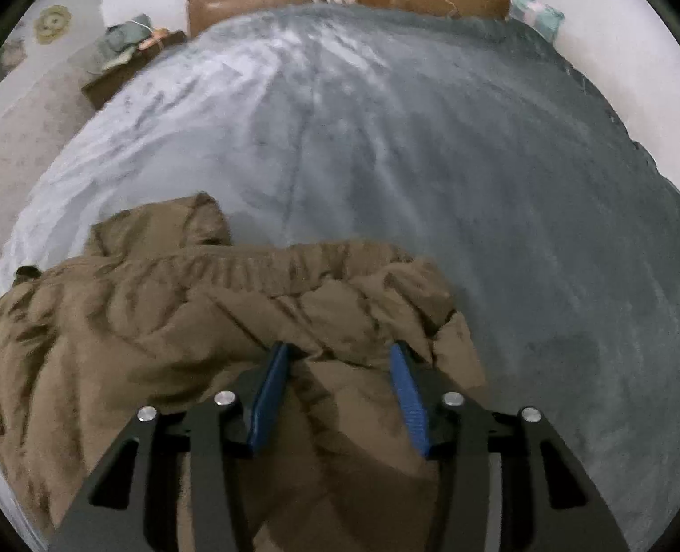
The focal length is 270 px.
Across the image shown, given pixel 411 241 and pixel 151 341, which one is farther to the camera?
pixel 411 241

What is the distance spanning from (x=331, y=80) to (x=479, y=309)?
0.472 metres

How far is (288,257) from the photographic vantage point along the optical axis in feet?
0.495

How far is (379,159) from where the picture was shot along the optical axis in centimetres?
29.6

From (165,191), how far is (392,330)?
0.340 metres

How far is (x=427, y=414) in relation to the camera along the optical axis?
0.231ft

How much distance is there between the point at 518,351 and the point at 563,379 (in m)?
0.061

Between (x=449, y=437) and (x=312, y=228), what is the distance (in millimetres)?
219

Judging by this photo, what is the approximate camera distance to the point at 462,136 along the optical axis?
1.049 ft

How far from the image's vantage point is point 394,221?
0.254m

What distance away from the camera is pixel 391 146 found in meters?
0.308

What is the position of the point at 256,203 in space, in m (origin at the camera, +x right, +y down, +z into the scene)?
(-0.088, -0.077, 0.271)

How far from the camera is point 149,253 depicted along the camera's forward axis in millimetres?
191

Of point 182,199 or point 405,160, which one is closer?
point 182,199

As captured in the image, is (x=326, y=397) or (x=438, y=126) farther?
(x=438, y=126)

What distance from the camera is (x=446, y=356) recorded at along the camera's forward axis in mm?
116

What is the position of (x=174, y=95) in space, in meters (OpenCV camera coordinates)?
(-0.425, -0.459, 0.480)

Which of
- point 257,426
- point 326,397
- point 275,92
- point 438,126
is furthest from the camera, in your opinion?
point 275,92

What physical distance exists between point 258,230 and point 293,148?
0.437 ft

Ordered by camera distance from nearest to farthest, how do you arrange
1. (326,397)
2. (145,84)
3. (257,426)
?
1. (257,426)
2. (326,397)
3. (145,84)

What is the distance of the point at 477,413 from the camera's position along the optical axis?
0.065m

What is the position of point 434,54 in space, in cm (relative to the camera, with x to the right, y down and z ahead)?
(25.3, -59.3, 51.2)

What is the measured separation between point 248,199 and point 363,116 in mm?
210
